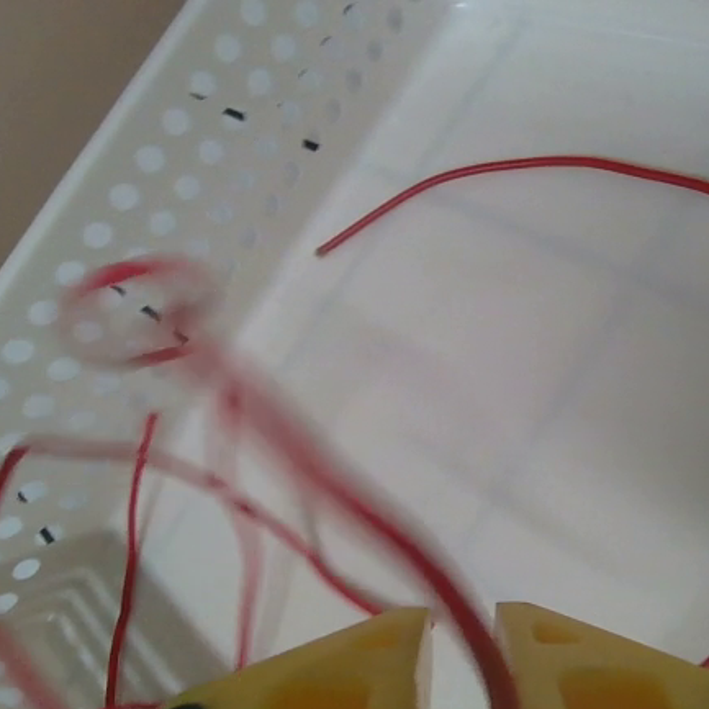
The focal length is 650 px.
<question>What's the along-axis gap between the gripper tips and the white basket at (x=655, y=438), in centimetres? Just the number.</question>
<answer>8.6</answer>
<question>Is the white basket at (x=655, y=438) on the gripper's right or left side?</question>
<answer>right</answer>
